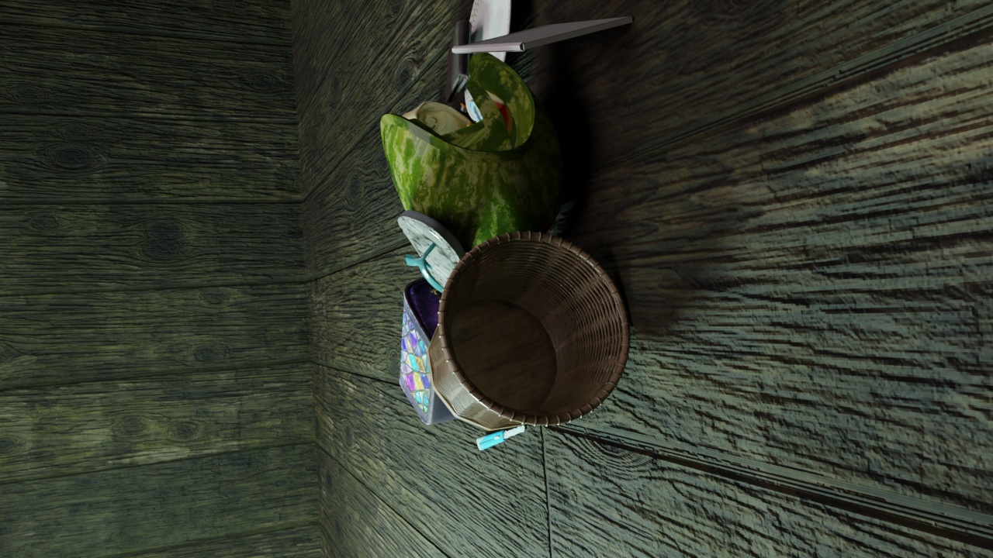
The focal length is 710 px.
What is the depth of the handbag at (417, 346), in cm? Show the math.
Edge pixels: (412, 281), (431, 424)
True size across the line of sight ≈ 25.3 cm
Apparent size = √((431 - 412)² + (424 - 281)²) = 144 px
Distance = focal length × true size / apparent size = 710 × 25.3 / 144 = 124.7 cm
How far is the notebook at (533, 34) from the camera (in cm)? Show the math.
Edge pixels: (463, 53), (629, 17)
True size across the line of sight ≈ 20.8 cm
Apparent size = √((629 - 463)² + (53 - 17)²) = 170 px
Distance = focal length × true size / apparent size = 710 × 20.8 / 170 = 86.9 cm
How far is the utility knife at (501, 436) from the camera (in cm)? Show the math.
Edge pixels: (476, 445), (525, 428)
True size across the line of sight ≈ 8.5 cm
Apparent size = √((525 - 476)² + (445 - 428)²) = 52 px
Distance = focal length × true size / apparent size = 710 × 8.5 / 52 = 116.1 cm
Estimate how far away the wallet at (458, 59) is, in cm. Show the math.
Edge pixels: (461, 20), (452, 102)
True size across the line of sight ≈ 14.1 cm
Apparent size = √((461 - 452)² + (102 - 20)²) = 82 px
Distance = focal length × true size / apparent size = 710 × 14.1 / 82 = 122.1 cm
